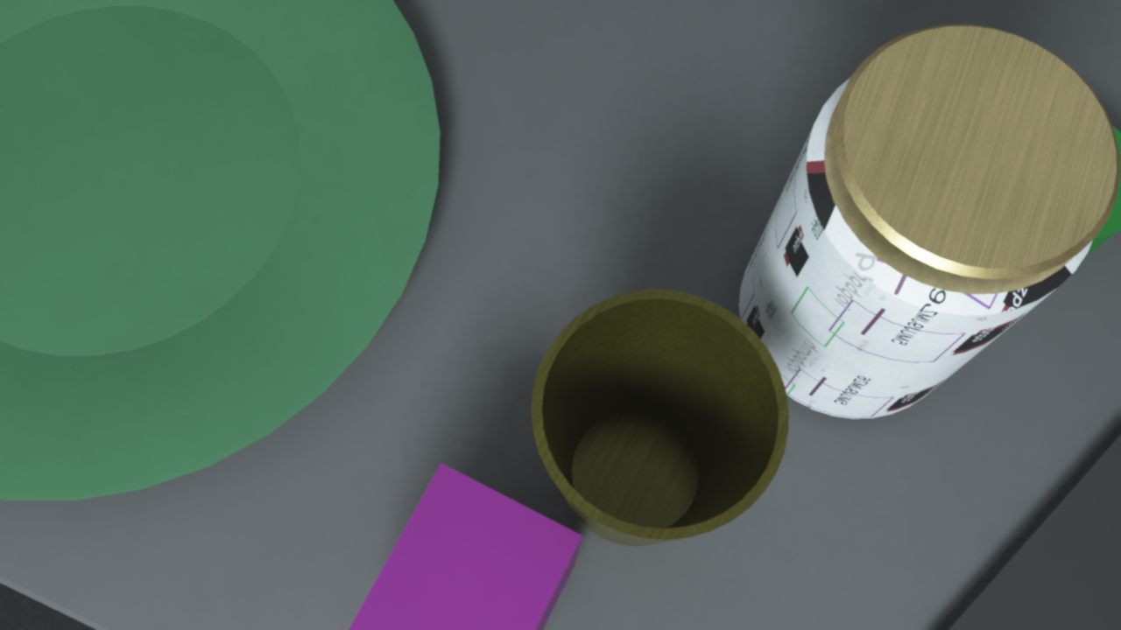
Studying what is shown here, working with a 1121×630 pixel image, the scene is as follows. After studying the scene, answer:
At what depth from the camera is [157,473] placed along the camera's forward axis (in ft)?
1.25

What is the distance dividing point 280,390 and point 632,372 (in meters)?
0.12

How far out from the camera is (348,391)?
408 mm

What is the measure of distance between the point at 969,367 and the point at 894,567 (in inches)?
3.18

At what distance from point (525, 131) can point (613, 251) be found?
0.202ft

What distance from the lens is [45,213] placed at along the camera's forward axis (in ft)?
1.39

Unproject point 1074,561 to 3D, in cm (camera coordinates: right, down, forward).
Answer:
(17.6, 8.4, 38.4)

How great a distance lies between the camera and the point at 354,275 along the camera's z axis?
40.9 cm

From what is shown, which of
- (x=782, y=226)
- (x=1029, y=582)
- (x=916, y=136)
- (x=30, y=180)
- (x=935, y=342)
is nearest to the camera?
(x=916, y=136)

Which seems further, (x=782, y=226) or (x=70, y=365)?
(x=70, y=365)

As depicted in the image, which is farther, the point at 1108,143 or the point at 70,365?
the point at 70,365

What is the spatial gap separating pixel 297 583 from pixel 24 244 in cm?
16.6

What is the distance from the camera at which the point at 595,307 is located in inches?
12.75

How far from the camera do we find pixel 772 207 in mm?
436

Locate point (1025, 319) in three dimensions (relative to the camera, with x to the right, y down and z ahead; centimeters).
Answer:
(17.5, 0.2, 42.2)

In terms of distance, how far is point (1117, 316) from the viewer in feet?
1.39

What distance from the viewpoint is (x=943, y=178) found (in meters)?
0.29

